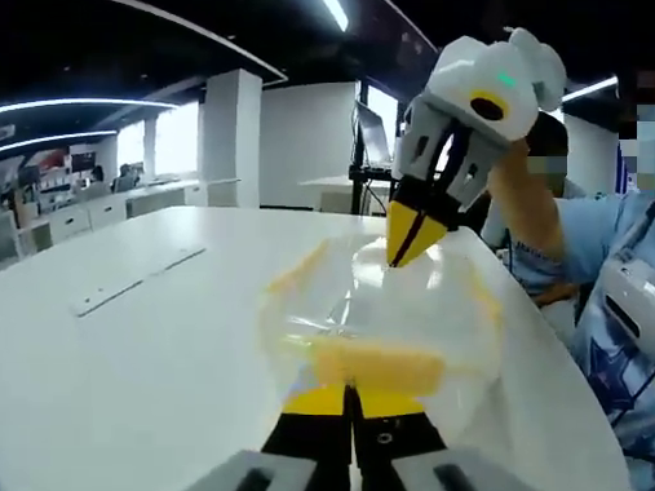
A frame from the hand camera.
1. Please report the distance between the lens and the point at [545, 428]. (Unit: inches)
approx. 4.5 in
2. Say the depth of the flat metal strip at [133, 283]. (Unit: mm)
approx. 343 mm
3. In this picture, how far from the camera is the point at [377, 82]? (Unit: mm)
approx. 872 mm
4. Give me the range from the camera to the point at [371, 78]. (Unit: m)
approx. 0.838 m
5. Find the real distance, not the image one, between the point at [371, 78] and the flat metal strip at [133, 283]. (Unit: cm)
approx. 93.8 cm
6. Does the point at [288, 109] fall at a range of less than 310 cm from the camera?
no
